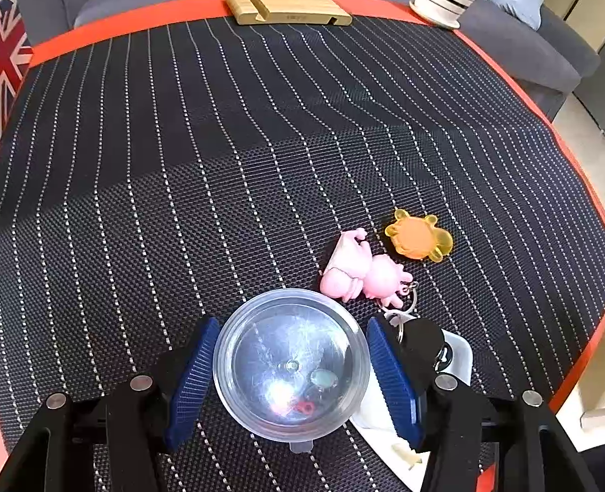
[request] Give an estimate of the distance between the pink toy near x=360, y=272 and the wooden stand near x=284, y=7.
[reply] 283 mm
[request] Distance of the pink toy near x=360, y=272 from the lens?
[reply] 143 mm
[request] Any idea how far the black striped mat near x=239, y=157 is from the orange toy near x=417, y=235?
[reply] 106 mm
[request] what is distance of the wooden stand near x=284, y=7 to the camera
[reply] 249 mm
